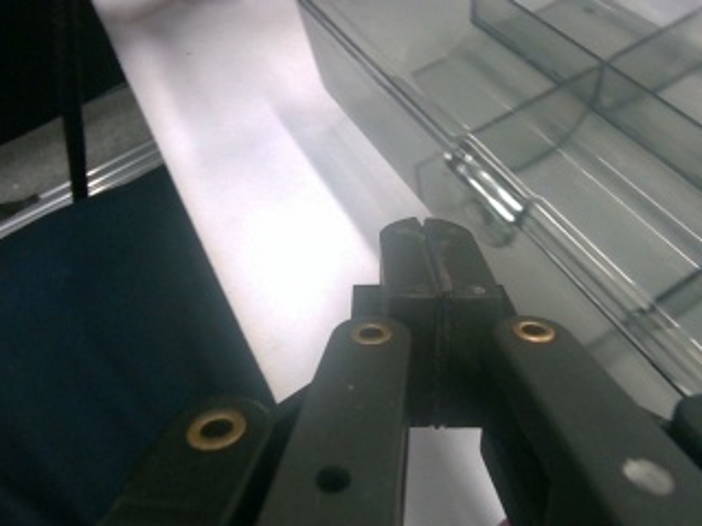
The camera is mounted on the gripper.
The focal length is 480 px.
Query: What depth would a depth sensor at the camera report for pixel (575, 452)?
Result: 4.8 cm.
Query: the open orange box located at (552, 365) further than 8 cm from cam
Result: Open orange box not visible.
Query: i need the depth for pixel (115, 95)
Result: 127.7 cm.
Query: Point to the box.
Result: (624, 141)
